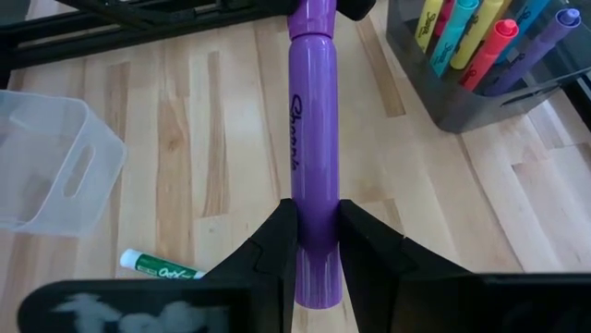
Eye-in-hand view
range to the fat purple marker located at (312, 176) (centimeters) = 9.9
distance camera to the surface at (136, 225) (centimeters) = 33.5
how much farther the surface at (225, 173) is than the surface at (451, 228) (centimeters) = 4.9
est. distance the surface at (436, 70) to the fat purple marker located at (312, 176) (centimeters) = 29.5
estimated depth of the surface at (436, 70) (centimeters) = 32.9
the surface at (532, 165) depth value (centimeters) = 31.7
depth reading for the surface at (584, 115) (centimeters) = 33.0
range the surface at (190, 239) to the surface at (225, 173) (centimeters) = 8.2
